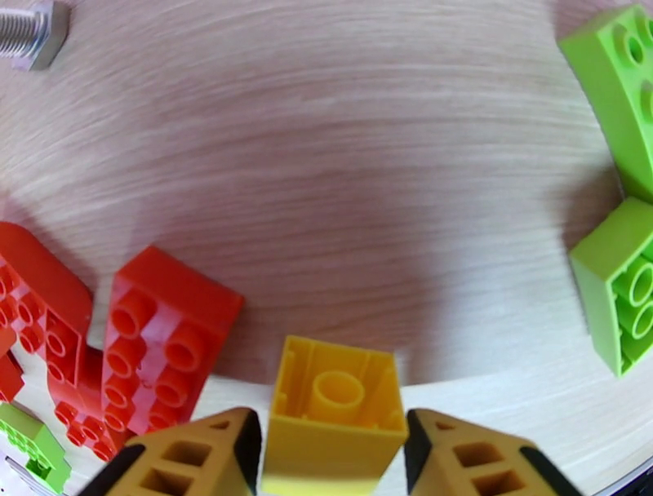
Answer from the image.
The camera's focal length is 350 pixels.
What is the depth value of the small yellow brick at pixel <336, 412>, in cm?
7.6
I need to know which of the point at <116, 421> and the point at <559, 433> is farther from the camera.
point at <559, 433>
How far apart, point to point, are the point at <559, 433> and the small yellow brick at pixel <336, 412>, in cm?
12.5
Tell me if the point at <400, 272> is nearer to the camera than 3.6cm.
No.
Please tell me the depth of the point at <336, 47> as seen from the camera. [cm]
6.7
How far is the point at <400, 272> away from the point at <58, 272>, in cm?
10.8
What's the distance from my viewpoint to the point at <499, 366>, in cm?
9.8
